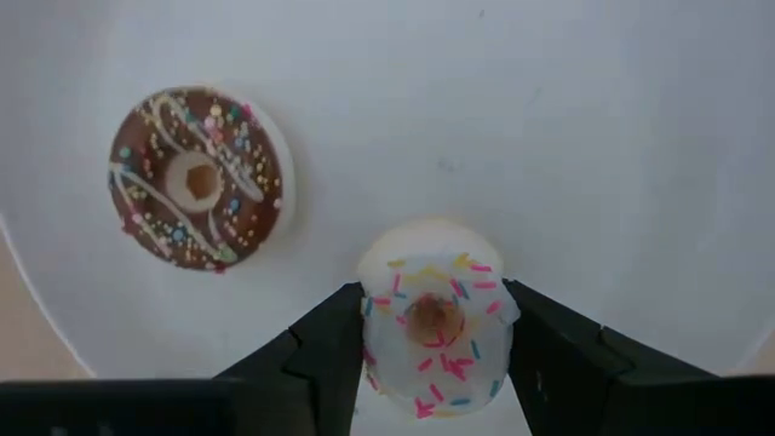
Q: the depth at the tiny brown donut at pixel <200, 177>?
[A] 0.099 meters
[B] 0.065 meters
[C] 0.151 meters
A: A
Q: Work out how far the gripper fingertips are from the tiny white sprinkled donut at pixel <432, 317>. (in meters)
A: 0.019 meters
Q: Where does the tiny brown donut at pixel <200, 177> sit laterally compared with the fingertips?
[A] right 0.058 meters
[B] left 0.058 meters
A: B
